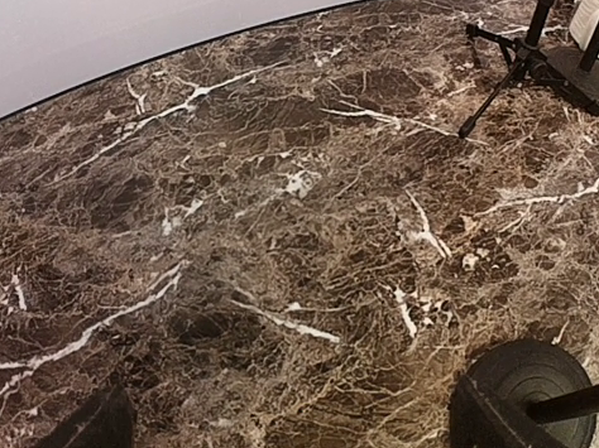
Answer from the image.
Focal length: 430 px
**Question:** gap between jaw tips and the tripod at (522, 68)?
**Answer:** Approx. 434 mm.

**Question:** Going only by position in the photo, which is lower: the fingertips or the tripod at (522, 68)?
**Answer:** The fingertips.

